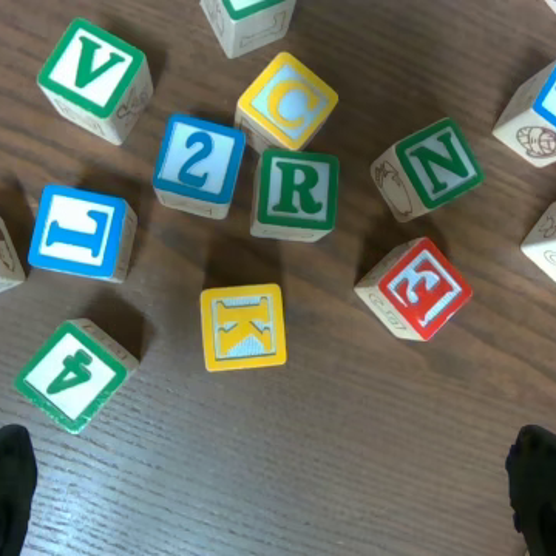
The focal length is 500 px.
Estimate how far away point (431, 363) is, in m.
0.224
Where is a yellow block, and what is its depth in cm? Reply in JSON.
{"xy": [241, 309], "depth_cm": 18.5}
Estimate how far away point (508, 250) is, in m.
0.232
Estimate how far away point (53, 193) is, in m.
0.180
